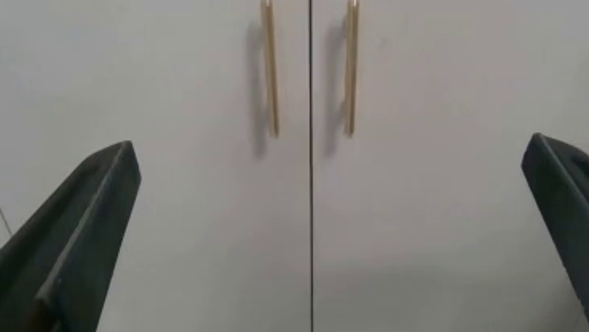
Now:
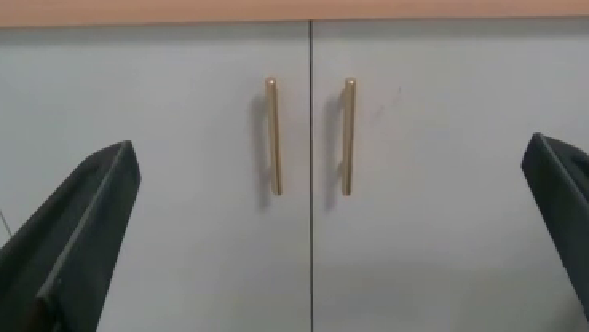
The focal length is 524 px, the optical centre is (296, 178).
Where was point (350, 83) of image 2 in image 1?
[352, 6]
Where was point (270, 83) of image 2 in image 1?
[266, 6]
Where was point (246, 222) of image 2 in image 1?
[241, 171]
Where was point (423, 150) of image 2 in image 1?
[432, 87]
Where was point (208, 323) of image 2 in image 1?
[202, 287]
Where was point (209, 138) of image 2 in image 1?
[201, 72]
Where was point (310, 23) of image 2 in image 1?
out of view
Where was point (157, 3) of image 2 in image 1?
out of view
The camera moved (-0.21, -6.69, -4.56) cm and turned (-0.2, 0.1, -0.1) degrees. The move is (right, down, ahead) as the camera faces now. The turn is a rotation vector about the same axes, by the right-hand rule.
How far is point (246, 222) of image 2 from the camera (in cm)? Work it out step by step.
Same point in image 1: (241, 171)
Lens distortion: small
Corrected for the turn = (241, 171) rotated by (0.2, -0.1, 0.1) degrees = (240, 169)
Disparity in y = 169 − 222 = -53 px
Pixels from centre = 169 − 178 = -9 px
Depth = (focal length × move down − pixels from centre × move ahead) ÷ disparity = (524 × (-6.69) − (-9) × (-4.56)) ÷ (-53) = (-3505.56 − 41.04) ÷ (-53) = -3546.6 ÷ (-53) = 66.9 cm
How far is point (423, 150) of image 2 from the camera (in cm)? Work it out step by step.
Same point in image 1: (432, 87)
Lens distortion: small
Corrected for the turn = (432, 87) rotated by (0.2, -0.1, 0.1) degrees = (431, 85)
Disparity in y = 85 − 150 = -65 px
Pixels from centre = 85 − 178 = -93 px
Depth = (focal length × move down − pixels from centre × move ahead) ÷ disparity = (524 × (-6.69) − (-93) × (-4.56)) ÷ (-65) = (-3505.56 − 424.08) ÷ (-65) = -3929.64 ÷ (-65) = 60.5 cm
